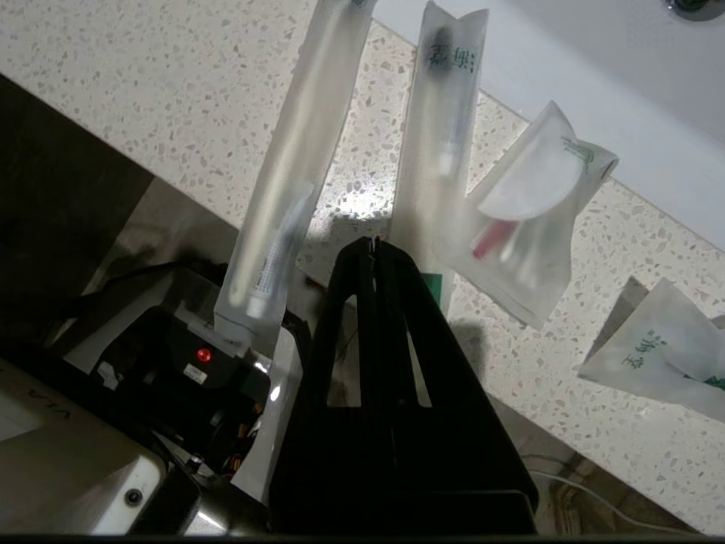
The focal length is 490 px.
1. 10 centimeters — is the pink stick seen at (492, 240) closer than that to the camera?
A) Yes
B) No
B
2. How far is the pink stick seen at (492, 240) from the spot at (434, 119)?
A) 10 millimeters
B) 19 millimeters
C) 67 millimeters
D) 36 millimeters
C
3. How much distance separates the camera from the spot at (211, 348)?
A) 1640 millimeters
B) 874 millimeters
B
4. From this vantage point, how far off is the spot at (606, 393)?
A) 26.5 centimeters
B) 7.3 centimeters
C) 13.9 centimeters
A
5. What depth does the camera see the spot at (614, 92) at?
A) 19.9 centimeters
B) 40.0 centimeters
B
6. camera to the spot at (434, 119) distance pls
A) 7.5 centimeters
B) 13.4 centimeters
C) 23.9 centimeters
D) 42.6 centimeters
C
